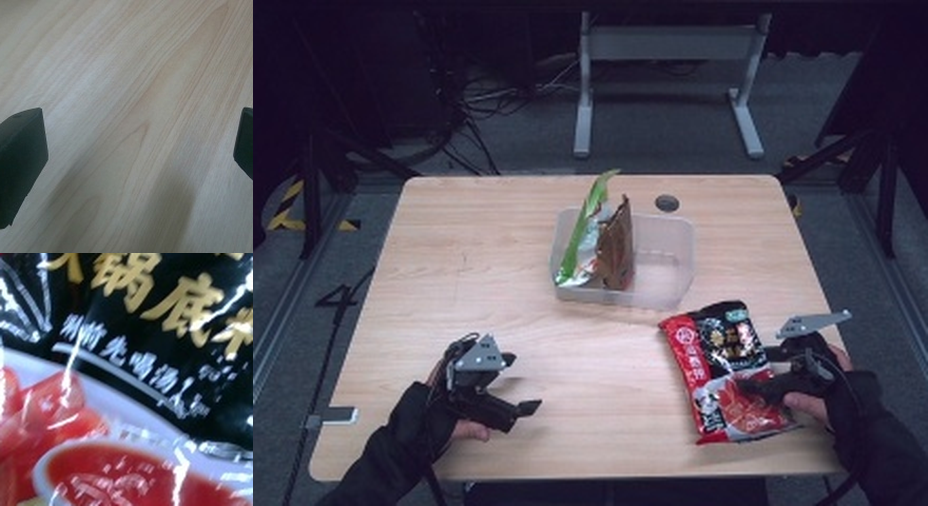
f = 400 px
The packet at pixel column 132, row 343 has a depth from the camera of 101 millimetres.
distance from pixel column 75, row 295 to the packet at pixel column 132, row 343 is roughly 22 millimetres
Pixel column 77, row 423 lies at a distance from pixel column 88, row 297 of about 35 millimetres.
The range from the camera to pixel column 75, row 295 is 108 millimetres.
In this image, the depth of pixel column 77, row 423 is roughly 95 millimetres.
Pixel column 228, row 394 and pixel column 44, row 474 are 46 millimetres apart.
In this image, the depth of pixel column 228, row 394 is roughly 92 millimetres.
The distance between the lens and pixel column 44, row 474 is 90 millimetres.
